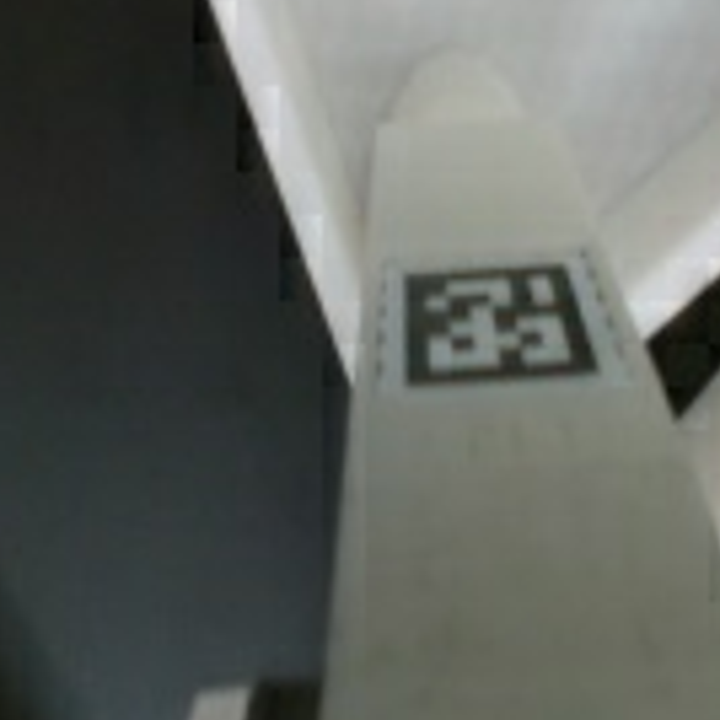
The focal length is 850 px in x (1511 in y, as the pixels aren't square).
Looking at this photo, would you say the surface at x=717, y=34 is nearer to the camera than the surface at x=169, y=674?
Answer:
Yep
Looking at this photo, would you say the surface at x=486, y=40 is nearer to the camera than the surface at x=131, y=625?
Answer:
Yep
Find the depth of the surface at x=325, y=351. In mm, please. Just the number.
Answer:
193
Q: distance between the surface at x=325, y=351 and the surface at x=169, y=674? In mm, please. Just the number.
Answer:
61
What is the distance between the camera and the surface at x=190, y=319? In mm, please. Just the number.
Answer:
193
